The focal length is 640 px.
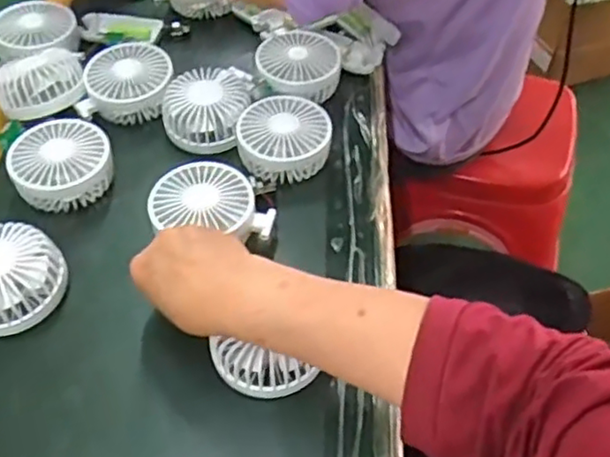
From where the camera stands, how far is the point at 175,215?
541 millimetres

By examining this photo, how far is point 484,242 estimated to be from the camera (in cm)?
101.6

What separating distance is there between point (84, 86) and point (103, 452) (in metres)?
0.37

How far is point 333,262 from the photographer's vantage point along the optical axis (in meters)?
0.56

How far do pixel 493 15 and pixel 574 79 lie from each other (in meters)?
1.29

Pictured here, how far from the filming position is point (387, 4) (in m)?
0.75

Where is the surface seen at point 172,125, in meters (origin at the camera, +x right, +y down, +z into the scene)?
(-0.131, -0.102, 0.634)

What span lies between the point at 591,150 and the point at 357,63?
4.149 feet

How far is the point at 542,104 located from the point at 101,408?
75.6 centimetres

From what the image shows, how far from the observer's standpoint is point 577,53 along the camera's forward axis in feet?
6.09

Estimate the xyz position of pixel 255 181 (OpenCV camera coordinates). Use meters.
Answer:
(-0.047, -0.045, 0.607)

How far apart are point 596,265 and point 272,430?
1.37 metres

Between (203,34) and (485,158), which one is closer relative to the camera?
(203,34)

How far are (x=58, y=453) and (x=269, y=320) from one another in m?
0.20

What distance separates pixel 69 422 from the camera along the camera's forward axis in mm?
469

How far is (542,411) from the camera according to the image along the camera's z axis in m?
0.34

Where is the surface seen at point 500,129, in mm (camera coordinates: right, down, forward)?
(290, -148, 963)

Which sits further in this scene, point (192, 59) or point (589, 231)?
point (589, 231)

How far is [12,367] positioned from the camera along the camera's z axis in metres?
0.49

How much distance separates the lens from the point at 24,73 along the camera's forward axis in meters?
0.64

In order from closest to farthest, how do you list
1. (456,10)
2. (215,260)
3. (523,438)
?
(523,438), (215,260), (456,10)

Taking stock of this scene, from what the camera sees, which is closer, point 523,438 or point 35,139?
point 523,438

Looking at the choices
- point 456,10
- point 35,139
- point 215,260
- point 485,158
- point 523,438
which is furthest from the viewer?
point 485,158
